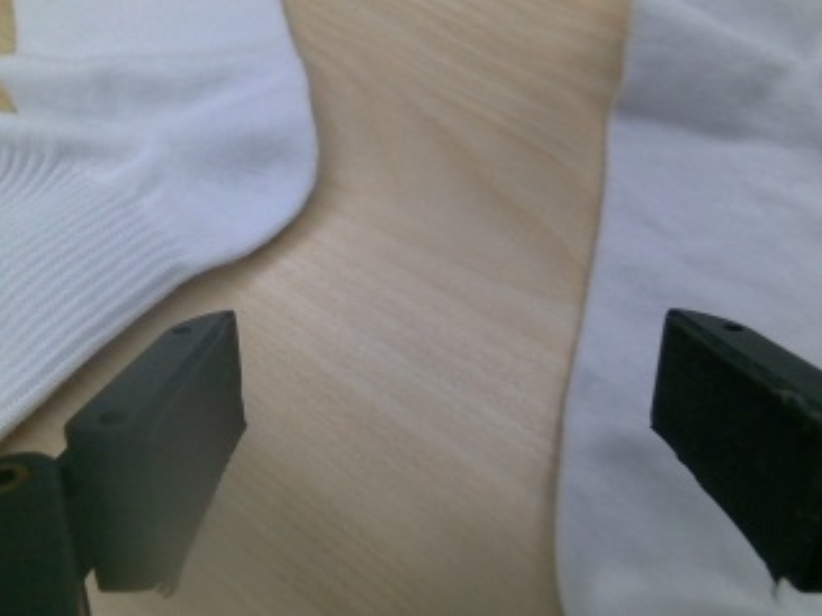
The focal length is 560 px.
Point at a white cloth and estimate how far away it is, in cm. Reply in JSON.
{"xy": [774, 204], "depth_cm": 13.8}
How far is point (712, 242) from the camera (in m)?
0.136
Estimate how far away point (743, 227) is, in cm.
13.7
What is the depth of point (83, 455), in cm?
6.3
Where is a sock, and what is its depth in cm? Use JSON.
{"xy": [142, 175], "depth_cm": 15.2}
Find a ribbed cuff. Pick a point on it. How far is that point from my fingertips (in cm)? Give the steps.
Where the fingertips would meet: pixel (441, 340), depth ≈ 11.2 cm
Ribbed cuff: pixel (68, 29), depth ≈ 17.1 cm
Ahead = object depth - fingertip depth = 17.1 - 11.2 = 5.9 cm
Right of the fingertips ≈ -11.1 cm
Down from the fingertips ≈ -9.3 cm
Distance = √(ahead² + right² + down²) = √(5.9² + (-11.1)² + (-9.3)²) = 15.6 cm
